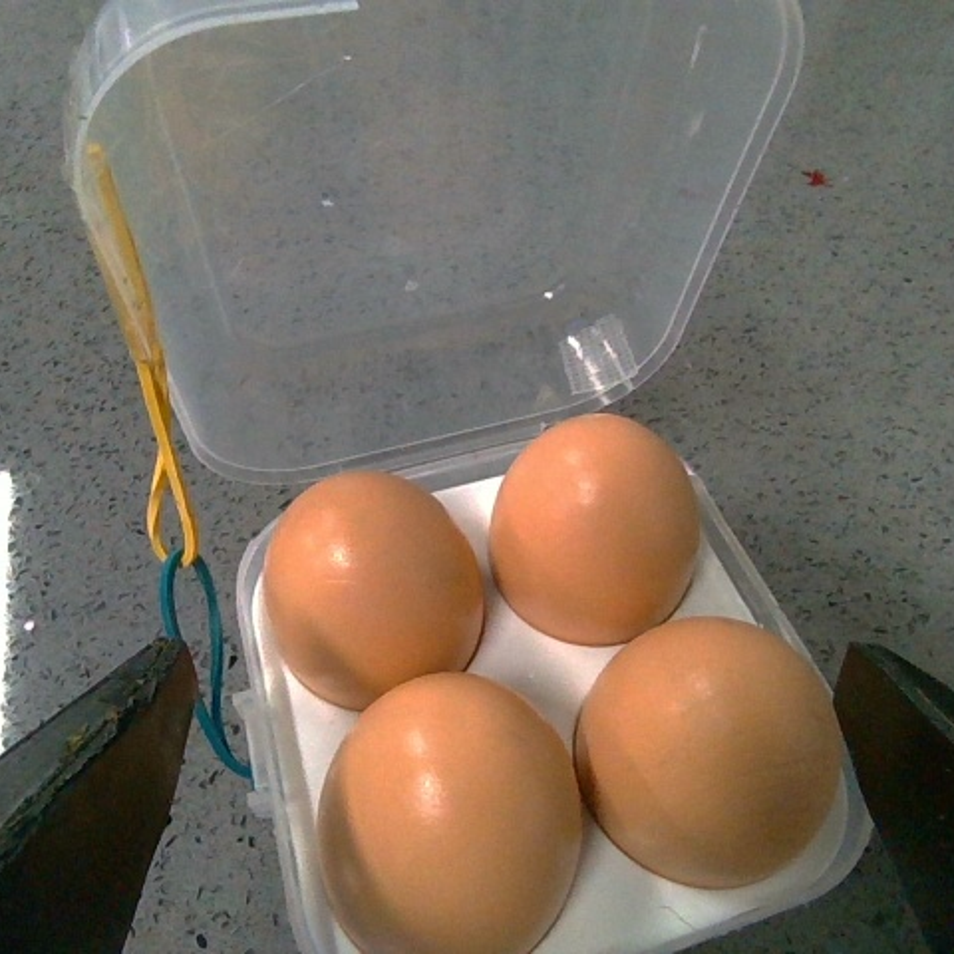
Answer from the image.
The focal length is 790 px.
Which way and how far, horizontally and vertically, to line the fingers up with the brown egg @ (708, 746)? 3.2 cm to the right / 2.2 cm down
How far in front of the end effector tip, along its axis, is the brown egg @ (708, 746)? 0.6 cm
